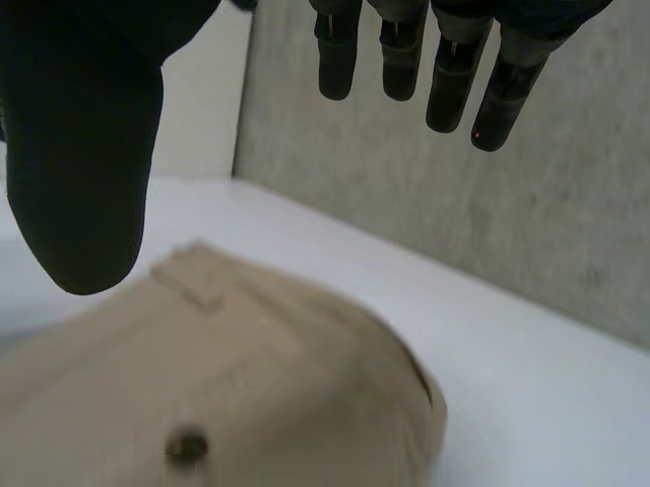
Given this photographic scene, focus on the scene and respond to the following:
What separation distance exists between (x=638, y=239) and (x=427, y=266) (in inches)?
11.27

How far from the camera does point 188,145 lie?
0.95 meters

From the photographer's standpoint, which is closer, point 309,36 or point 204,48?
point 309,36

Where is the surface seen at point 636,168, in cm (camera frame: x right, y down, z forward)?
(40.7, -9.2, 51.2)

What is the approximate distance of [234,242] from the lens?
60.0 centimetres

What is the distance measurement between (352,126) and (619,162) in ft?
1.33

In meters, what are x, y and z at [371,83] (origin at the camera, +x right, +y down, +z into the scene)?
(0.086, -0.272, 0.693)

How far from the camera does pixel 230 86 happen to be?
87.2 cm

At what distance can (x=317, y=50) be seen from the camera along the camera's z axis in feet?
2.42

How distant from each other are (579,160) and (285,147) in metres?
0.51

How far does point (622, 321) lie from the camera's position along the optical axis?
545 mm

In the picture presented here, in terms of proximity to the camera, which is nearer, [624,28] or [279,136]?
[624,28]

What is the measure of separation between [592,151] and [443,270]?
10.70 inches

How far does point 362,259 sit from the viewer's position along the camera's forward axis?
638mm

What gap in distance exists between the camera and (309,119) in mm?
773

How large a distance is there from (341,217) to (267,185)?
193 mm

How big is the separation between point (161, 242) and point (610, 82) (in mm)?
641

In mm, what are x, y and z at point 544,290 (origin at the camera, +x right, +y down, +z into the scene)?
(332, 75, 591)

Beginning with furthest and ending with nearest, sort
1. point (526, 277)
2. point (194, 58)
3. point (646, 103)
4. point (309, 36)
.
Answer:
point (194, 58)
point (309, 36)
point (526, 277)
point (646, 103)

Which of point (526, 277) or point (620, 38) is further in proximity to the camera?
point (526, 277)

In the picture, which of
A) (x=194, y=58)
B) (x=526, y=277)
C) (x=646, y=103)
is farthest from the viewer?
(x=194, y=58)

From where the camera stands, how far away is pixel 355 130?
72.2 centimetres

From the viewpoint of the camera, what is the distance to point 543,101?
557 mm
